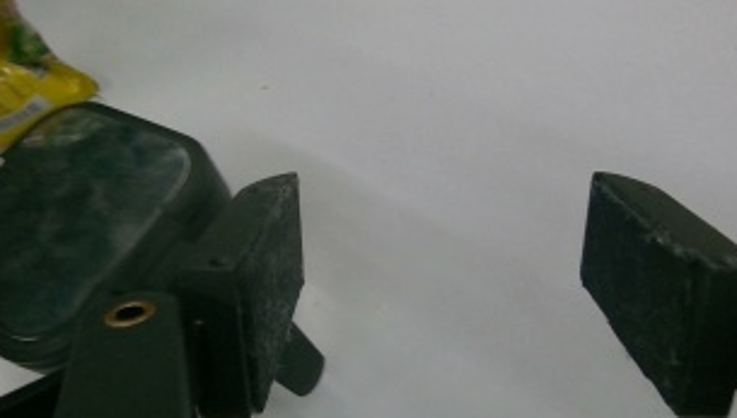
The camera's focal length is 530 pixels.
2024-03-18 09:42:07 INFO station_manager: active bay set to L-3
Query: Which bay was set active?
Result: The active bay was set to L-3.
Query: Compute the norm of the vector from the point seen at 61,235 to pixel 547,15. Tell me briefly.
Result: My estimate is 26.3 cm.
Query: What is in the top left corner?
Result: A yellow packet
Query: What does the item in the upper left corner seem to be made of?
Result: It seems to be made of thin, flexible plastic film.
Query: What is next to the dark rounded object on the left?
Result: A yellow packet is next to it, at its upper edge.
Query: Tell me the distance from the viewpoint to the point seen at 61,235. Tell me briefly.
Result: It's about 15.2 cm away.
